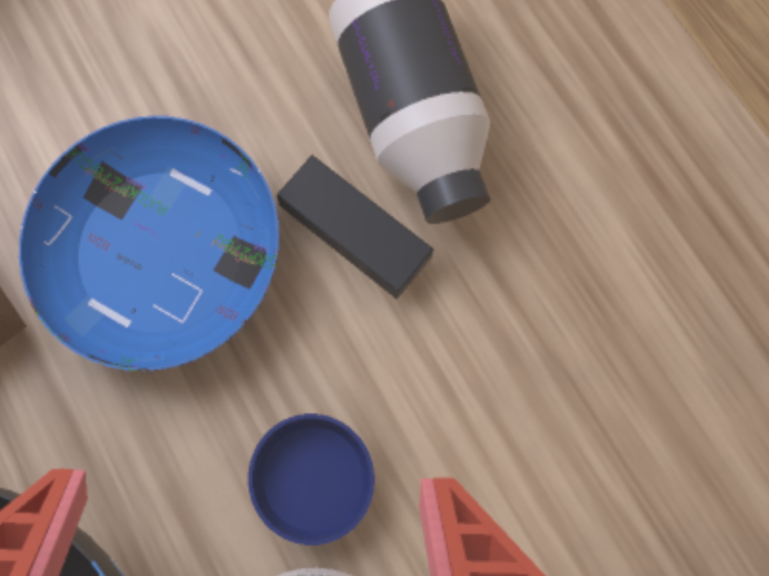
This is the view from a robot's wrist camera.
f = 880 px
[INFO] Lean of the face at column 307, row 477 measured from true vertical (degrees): 90
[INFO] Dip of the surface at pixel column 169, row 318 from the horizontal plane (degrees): 0
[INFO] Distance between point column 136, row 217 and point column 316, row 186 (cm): 9
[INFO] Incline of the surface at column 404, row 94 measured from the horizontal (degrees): 21
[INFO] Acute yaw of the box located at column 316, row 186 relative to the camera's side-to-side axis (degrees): 39
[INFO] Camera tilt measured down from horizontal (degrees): 78
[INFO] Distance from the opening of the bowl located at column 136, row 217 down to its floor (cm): 2
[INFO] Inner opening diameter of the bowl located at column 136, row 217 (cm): 11
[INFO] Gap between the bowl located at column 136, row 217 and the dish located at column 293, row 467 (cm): 4
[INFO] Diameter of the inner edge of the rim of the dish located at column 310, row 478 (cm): 5
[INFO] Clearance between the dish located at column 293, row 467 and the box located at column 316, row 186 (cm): 6
